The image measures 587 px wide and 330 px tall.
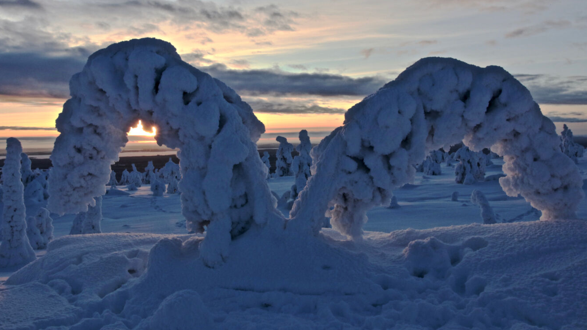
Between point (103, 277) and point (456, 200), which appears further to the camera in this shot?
point (456, 200)

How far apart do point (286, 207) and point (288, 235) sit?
401 inches

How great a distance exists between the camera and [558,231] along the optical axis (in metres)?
4.52

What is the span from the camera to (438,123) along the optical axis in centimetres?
477

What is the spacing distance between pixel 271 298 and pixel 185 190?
70.9 inches

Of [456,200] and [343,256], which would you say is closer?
[343,256]

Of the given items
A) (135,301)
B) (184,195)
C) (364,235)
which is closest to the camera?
(135,301)

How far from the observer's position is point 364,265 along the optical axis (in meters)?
4.40

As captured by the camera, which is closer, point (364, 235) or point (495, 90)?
point (495, 90)

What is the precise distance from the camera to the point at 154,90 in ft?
15.4

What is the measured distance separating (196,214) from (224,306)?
54.2 inches

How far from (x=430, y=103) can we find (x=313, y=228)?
2.24 m

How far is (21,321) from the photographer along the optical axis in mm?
3660

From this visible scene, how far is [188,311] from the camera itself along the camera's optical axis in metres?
3.42

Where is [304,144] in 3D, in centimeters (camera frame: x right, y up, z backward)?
(66, 129, -2277)

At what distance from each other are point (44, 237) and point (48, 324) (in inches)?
322

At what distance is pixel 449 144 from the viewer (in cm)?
495

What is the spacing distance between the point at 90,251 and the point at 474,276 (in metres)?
5.48

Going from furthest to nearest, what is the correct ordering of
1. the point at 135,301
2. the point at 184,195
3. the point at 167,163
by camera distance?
1. the point at 167,163
2. the point at 184,195
3. the point at 135,301

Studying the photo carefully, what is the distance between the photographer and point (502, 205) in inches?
457

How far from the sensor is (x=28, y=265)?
18.2ft

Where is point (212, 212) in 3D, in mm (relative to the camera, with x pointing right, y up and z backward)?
(-1065, -624, -4679)

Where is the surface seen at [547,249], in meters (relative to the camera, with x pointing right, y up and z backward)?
(2.97, -0.99, -4.25)
